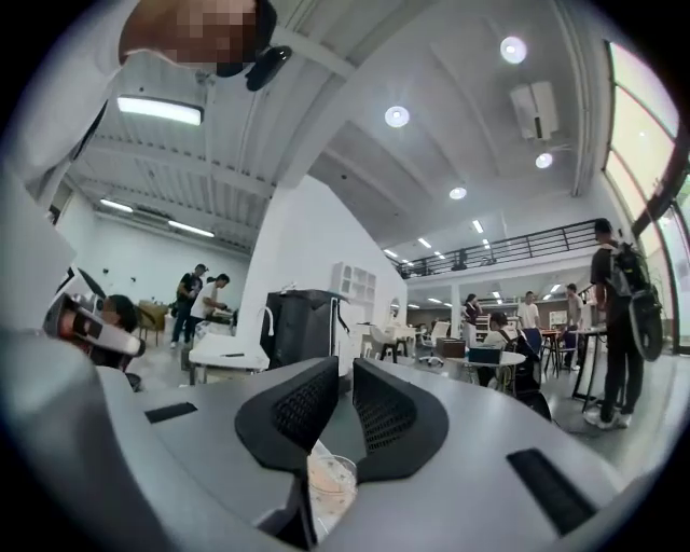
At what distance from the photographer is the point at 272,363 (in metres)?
1.446

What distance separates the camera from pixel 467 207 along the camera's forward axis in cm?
510.6

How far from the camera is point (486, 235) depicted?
5.646 metres

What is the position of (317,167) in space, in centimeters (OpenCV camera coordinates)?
(-94.3, -359.5, 470.9)

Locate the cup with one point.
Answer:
(327, 481)

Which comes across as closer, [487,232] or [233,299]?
[233,299]

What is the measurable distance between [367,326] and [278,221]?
6.845 ft

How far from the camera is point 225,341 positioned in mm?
1112

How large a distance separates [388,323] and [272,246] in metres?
3.136

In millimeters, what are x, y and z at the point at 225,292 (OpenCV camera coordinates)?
(-3177, 411, 3718)

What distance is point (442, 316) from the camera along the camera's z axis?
679.2 centimetres

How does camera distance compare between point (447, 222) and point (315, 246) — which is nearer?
point (315, 246)

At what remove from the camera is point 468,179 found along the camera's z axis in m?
4.189

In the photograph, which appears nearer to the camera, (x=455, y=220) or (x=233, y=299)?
(x=233, y=299)

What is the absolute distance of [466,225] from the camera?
562.8cm

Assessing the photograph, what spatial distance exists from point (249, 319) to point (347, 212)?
2867mm

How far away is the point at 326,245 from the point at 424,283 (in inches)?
167.74

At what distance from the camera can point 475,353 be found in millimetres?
626
